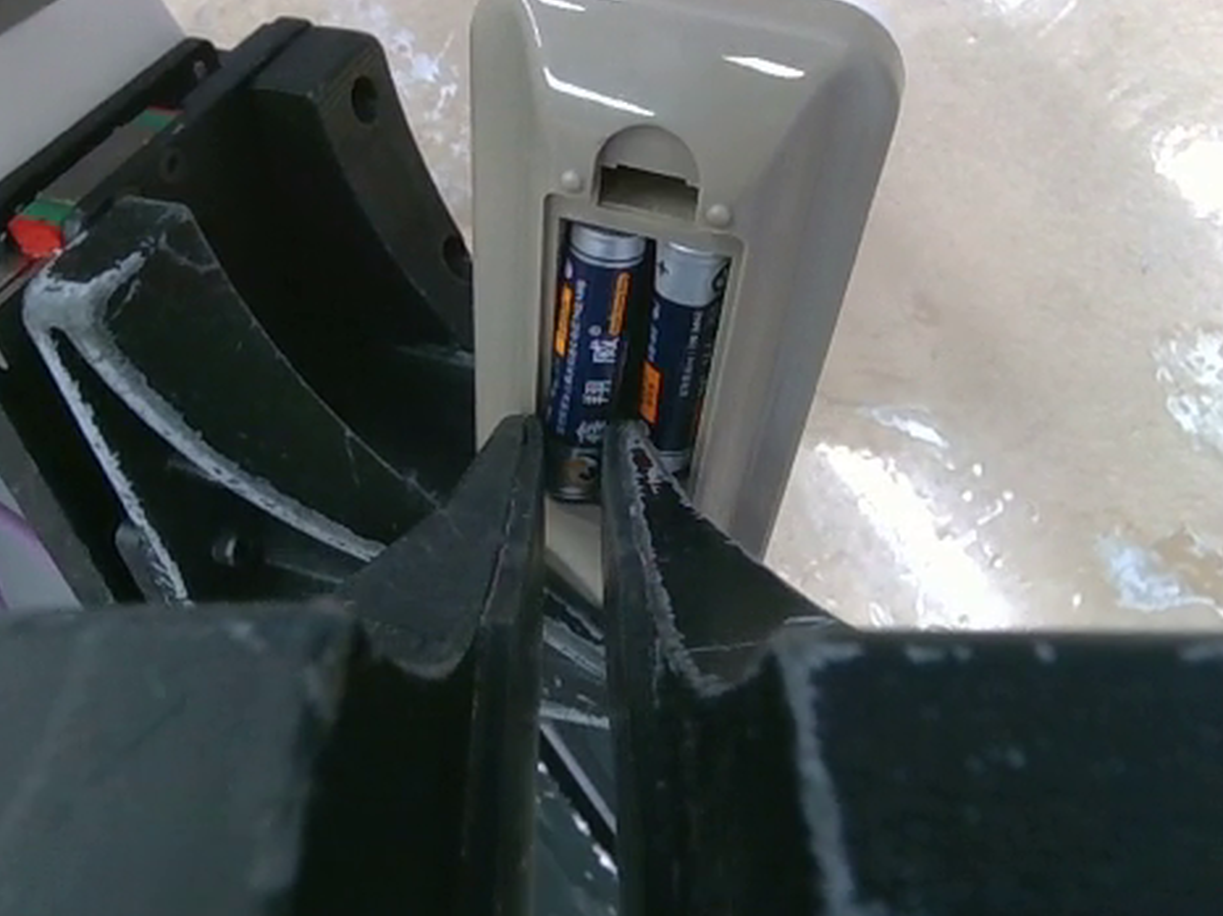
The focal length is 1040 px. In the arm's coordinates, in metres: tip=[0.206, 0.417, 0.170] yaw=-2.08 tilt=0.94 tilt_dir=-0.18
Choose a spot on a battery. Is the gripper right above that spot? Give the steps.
Battery: at (602, 261)
Going straight down, the gripper lands at: (805, 375)
Error right in the image ≈ 0.013 m (measured in the arm's xy plane; from this camera angle, the point appears left of the landing spot)
Error up in the image ≈ 0.024 m
Image right, in the arm's axes = (cos(yaw), sin(yaw)) = (cos(-2.08), sin(-2.08)) = (-0.487, -0.873)
Image up, in the arm's axes = (-sin(yaw), cos(yaw)) = (0.873, -0.487)
Move = error right * image right + error up * image up = 0.013 * (-0.487, -0.873) + 0.024 * (0.873, -0.487) = (0.015, -0.023) m
Goal = tip + move = (0.206, 0.417) + (0.015, -0.023) = (0.221, 0.394) m
Length of the move = sqrt(0.015^2 + (-0.023)^2) = 0.027 m
Lined up (within 0.02 m)? 0.027 >= 0.02, so no
